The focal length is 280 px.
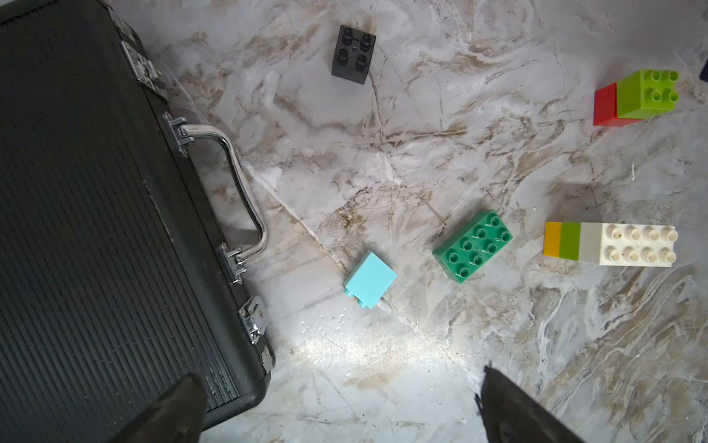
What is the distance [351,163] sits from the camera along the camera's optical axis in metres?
0.262

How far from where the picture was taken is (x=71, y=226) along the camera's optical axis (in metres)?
0.178

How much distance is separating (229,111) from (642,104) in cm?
35.5

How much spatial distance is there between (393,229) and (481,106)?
0.141m

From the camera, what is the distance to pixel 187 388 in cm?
8.2

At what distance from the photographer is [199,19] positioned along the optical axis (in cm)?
24.3

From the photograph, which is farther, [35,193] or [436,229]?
[436,229]

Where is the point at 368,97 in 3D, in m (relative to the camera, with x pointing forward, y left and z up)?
(0.263, -0.013, 0.107)

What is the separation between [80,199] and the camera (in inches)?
7.01

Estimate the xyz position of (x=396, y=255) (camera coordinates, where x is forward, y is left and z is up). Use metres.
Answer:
(0.269, -0.040, -0.031)

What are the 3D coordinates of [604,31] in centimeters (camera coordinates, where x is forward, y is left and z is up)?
(29.1, -24.7, 17.5)

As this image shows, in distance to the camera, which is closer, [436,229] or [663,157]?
[436,229]

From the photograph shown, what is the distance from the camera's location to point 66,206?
0.581 ft

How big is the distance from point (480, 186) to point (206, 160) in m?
0.258

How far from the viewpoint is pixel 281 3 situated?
25.2 centimetres

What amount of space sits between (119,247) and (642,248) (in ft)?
1.291

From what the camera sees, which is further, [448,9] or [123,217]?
[448,9]

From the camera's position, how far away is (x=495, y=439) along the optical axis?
0.280 feet

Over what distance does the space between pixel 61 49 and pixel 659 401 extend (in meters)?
0.606

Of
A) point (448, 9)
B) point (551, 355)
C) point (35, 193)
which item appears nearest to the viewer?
point (35, 193)

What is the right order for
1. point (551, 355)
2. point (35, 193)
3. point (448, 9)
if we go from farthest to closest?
point (551, 355)
point (448, 9)
point (35, 193)

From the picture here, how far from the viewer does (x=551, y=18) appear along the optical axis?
283 mm

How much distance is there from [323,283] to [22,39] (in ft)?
0.864
